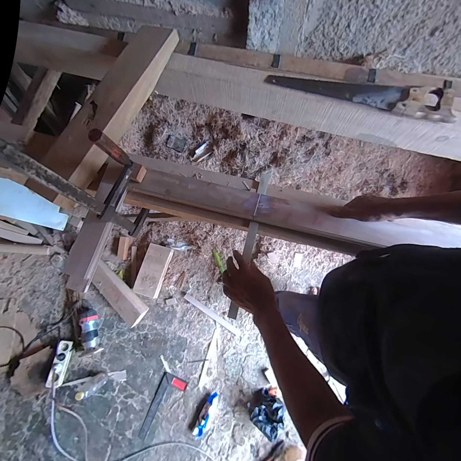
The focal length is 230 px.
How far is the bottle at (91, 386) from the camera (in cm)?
106.3
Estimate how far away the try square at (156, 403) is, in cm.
112.4
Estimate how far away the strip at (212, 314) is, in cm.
121.7
